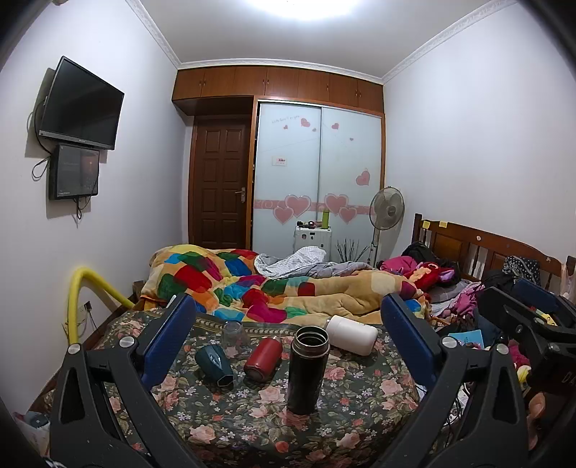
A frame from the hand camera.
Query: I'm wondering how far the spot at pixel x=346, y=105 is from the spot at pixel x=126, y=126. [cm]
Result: 232.6 cm
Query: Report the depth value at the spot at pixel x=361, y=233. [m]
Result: 2.547 m
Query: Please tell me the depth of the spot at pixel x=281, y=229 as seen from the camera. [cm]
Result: 249.3 cm
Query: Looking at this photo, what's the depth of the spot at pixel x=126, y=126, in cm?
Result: 131.3 cm
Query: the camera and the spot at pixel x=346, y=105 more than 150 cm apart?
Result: yes
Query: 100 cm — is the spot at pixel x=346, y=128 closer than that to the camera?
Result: no
